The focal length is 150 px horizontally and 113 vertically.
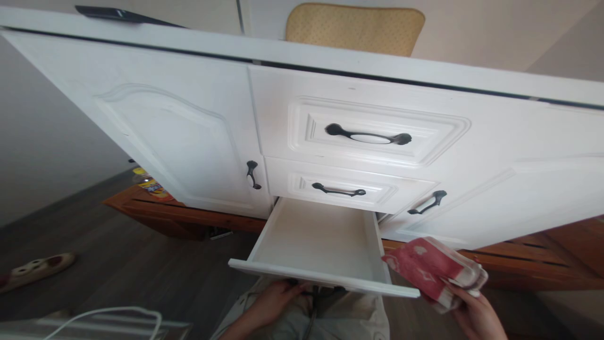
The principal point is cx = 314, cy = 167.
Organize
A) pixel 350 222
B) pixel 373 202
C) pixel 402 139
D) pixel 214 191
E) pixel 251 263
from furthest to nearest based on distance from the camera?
pixel 350 222 → pixel 214 191 → pixel 373 202 → pixel 251 263 → pixel 402 139

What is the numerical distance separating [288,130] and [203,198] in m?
0.57

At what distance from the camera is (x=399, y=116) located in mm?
221

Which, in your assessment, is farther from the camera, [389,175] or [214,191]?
[214,191]

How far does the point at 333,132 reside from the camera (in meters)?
0.24

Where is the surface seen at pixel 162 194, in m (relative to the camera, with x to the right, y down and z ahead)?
(-0.710, 0.168, 0.683)

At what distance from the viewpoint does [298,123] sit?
25.4cm

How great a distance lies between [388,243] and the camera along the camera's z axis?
2.111 feet

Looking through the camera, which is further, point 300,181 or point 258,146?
point 300,181

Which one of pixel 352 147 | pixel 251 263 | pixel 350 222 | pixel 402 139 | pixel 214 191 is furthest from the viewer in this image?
pixel 350 222

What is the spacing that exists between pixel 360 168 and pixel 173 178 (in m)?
0.58

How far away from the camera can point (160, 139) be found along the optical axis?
1.150 feet

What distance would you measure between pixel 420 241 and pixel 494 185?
0.25 m

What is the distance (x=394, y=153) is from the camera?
266mm

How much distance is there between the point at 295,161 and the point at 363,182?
18.0cm

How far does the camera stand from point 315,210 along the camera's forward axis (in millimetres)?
620

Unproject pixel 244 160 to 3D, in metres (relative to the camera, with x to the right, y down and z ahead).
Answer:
(-0.172, -0.024, 0.359)

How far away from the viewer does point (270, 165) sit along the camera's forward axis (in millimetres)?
358

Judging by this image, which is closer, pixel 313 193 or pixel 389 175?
pixel 389 175

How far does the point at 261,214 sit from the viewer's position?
0.62 m

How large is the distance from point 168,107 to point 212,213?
0.64 m

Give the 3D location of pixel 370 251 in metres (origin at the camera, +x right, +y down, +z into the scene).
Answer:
(0.192, 0.384, 0.504)

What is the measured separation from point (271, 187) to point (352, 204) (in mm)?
253
